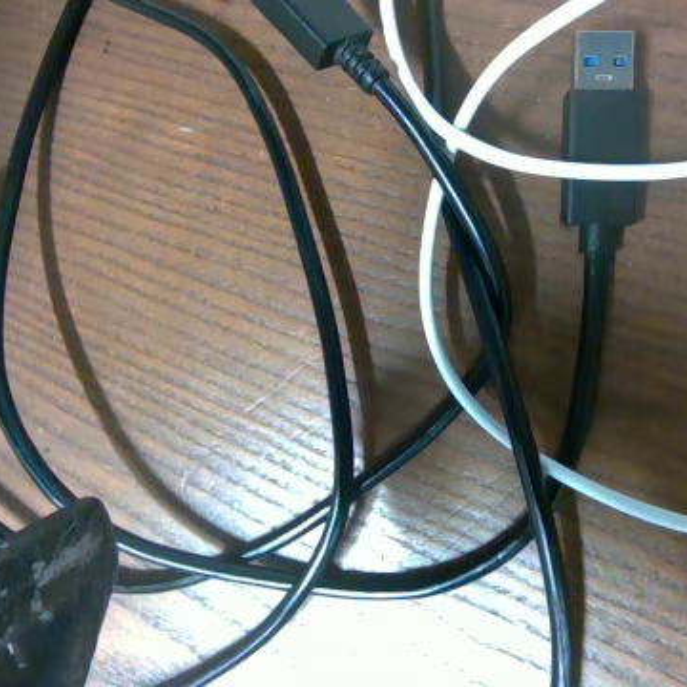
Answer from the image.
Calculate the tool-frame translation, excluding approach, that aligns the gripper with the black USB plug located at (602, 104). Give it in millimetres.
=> It's 39 mm right and 63 mm up.
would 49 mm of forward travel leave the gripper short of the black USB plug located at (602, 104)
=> Yes.
